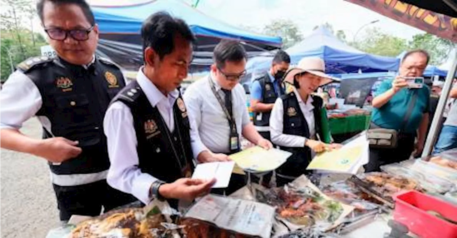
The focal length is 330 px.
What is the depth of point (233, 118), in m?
1.936
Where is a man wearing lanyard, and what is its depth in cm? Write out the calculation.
Pixel: (157, 122)
Opposite edges: (153, 198), (161, 11)
Span in pixels = sqrt((161 - 153)^2 + (198 - 11)^2) = 187 px
Actual span ≈ 65.7 cm
Distance from the camera = focal length * actual span / span in pixels = 330 * 65.7 / 187 = 115.9 cm
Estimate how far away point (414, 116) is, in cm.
214.8
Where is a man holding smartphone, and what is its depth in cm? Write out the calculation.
Pixel: (401, 111)
Opposite edges: (378, 169), (416, 50)
Span in pixels = sqrt((416 - 378)^2 + (169 - 50)^2) = 125 px
Actual span ≈ 83.2 cm
Distance from the camera = focal length * actual span / span in pixels = 330 * 83.2 / 125 = 219.6 cm
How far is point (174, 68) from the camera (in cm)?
115.5
